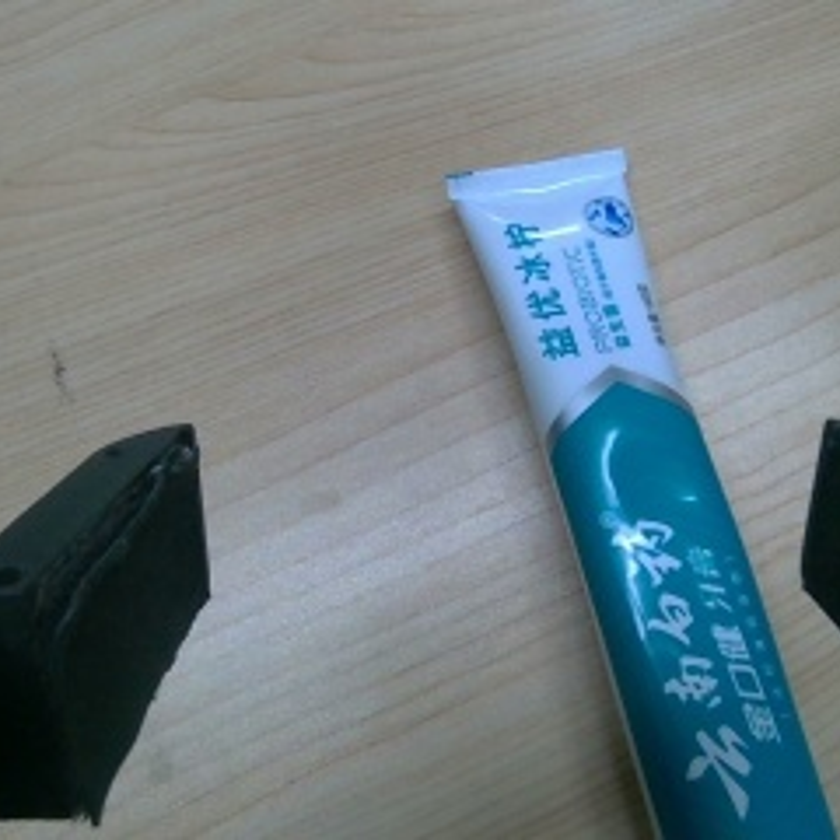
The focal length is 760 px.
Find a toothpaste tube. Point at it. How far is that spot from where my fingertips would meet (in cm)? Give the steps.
Where the fingertips would meet: at (492, 470), depth ≈ 11.4 cm
Toothpaste tube: at (729, 778), depth ≈ 13.4 cm
Forward = object depth - fingertip depth = 13.4 - 11.4 = 2.0 cm
Right of the fingertips ≈ 4.4 cm
Down from the fingertips ≈ 5.6 cm
Total distance = sqrt(forward^2 + right^2 + down^2) = sqrt(2.0^2 + 4.4^2 + 5.6^2) = 7.4 cm
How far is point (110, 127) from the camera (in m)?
0.218
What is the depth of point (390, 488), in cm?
18.0
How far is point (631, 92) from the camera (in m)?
0.206
